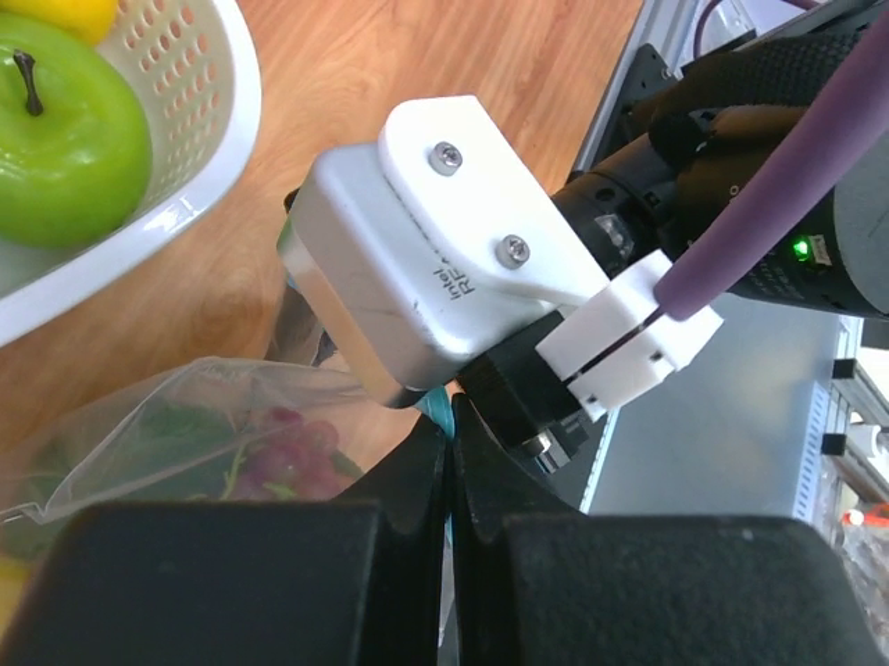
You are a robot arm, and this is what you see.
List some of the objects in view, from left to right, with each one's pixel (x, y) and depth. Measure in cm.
1. green apple: [75, 144], 19.1 cm
2. white plastic basket: [192, 65], 23.0 cm
3. clear plastic bag: [213, 429], 27.0 cm

